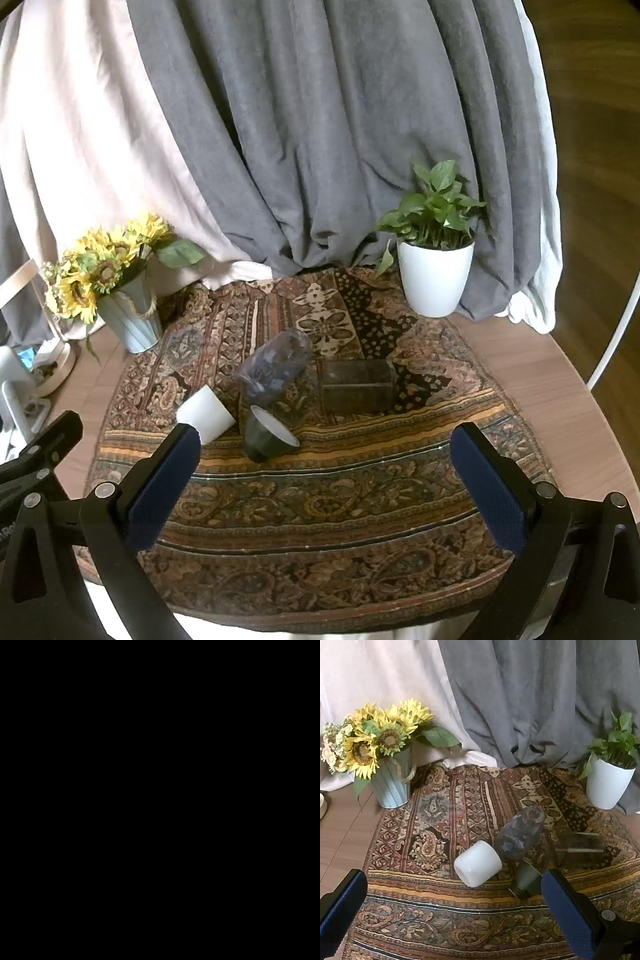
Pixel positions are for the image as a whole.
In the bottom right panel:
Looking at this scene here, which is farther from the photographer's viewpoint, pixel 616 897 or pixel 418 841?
pixel 418 841

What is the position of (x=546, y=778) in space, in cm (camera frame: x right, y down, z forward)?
(22.1, -7.1, 67.2)

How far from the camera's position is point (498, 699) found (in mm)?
490

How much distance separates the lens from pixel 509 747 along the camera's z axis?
0.59 m

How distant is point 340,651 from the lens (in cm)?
36.8

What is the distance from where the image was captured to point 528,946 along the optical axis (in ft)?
0.88

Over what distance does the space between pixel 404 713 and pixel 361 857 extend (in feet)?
1.14

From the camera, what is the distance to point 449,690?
55.1 centimetres

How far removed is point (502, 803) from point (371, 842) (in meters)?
0.34

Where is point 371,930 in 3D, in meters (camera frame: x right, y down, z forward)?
(-0.177, 0.221, 0.270)

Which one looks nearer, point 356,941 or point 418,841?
point 356,941

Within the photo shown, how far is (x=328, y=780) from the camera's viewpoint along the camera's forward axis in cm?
61.7

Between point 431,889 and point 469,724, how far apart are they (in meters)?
0.48

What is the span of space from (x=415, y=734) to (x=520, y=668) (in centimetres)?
32.0

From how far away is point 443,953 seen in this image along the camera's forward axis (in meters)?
0.26

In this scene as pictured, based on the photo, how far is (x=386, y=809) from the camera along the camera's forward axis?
535mm

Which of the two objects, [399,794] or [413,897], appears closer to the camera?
[413,897]

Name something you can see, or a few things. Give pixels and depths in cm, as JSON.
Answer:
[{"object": "rug", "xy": [457, 938], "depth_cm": 28.0}, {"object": "table", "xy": [326, 852], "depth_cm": 39.9}]
